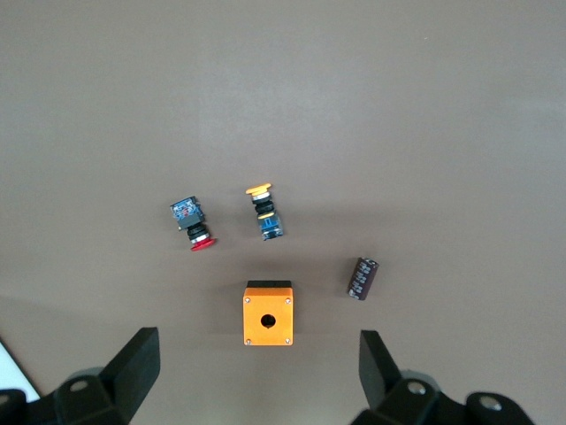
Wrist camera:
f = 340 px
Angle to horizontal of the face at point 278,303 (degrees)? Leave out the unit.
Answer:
6
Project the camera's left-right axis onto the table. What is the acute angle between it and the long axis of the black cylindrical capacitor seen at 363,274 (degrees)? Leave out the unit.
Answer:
67
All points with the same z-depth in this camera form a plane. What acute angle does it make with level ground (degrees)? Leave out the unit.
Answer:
10
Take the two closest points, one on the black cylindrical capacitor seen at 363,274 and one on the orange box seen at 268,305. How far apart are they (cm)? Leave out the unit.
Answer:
8.9
